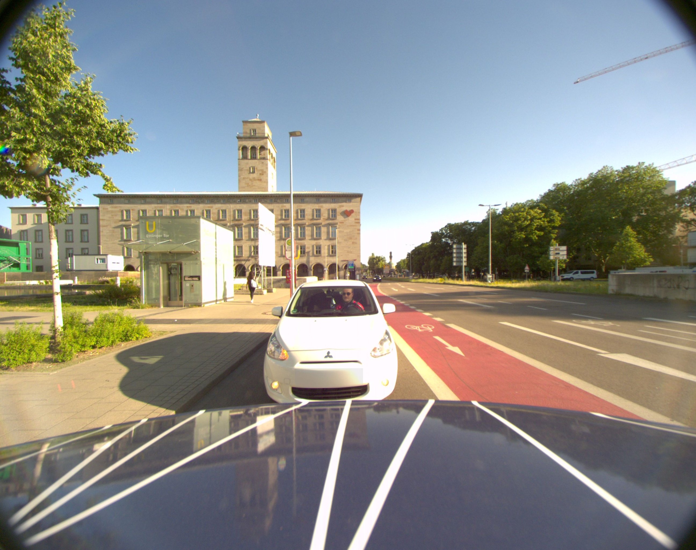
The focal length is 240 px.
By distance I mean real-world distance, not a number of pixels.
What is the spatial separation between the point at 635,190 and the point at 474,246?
32.7m

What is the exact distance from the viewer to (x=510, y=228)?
51.5 m

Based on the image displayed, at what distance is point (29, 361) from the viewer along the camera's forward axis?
13.2 feet

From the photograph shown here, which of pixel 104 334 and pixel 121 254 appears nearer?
pixel 104 334

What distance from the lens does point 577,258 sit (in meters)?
75.6

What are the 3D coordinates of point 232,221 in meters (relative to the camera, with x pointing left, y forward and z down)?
(26.52, 55.45, -12.66)

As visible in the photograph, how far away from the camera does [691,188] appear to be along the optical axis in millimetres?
49029

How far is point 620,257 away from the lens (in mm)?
26843

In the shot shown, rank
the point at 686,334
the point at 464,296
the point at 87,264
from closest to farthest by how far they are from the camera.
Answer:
1. the point at 686,334
2. the point at 464,296
3. the point at 87,264

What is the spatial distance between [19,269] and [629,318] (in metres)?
82.4

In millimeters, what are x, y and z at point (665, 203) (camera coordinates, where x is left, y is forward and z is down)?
(-68917, 53243, -16030)

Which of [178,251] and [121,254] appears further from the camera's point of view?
[121,254]

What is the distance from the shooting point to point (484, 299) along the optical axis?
46.3 ft

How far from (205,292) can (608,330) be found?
1476cm

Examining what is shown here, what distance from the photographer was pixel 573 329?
6698 millimetres

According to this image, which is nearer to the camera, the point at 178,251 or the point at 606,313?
the point at 606,313

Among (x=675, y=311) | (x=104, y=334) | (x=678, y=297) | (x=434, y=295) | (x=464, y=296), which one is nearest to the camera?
(x=104, y=334)

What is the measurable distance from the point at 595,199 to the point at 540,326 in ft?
236

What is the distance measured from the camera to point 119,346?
5313mm

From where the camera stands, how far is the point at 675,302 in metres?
9.82

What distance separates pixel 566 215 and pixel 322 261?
59759mm

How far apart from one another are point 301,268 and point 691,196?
82078mm

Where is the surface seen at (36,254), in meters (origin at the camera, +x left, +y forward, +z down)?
(74.44, 58.14, -5.37)
